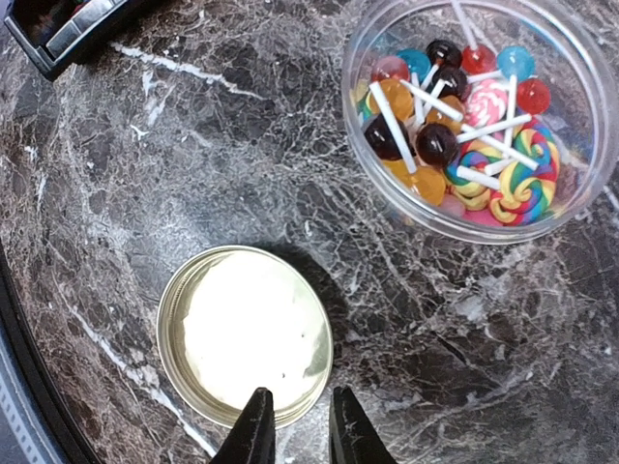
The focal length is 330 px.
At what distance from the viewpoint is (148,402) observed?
158mm

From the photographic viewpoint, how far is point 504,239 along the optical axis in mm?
75

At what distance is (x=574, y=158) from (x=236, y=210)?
163 mm

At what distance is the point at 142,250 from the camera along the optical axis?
0.547 ft

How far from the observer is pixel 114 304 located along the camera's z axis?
169mm

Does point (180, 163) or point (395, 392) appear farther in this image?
point (180, 163)

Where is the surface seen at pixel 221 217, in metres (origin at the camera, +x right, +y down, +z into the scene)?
(-0.038, -0.007, 0.155)

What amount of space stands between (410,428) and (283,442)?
0.059 m

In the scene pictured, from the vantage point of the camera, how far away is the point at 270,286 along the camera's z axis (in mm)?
144

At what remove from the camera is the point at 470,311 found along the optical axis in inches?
4.80

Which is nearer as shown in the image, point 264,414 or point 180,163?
point 264,414

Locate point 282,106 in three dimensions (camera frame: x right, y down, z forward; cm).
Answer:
(-0.8, -6.1, 15.3)

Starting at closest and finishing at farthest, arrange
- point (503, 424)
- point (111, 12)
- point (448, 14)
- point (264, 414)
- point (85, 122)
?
point (264, 414) < point (503, 424) < point (448, 14) < point (111, 12) < point (85, 122)

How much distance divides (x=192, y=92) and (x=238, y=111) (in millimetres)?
35

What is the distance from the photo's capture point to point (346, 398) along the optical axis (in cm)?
8.2

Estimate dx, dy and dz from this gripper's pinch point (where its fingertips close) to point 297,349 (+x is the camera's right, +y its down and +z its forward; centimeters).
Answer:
(-0.1, -0.1, 4.5)

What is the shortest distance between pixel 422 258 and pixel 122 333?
0.164 m

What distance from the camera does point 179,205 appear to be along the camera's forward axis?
6.41 inches

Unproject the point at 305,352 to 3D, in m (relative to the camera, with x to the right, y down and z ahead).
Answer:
(0.002, 0.052, 0.137)

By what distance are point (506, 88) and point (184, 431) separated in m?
0.217

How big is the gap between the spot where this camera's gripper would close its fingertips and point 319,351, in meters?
0.042

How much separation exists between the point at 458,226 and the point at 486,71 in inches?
2.69

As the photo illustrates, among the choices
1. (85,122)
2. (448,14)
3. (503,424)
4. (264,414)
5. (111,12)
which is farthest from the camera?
(85,122)

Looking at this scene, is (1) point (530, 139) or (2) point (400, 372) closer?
(1) point (530, 139)

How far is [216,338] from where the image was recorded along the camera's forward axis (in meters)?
0.150

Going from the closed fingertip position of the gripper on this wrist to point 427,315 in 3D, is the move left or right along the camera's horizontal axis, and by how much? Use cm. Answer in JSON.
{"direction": "right", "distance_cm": 5.2}

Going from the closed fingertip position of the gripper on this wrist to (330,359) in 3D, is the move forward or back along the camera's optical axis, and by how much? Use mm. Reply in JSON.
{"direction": "forward", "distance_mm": 36}
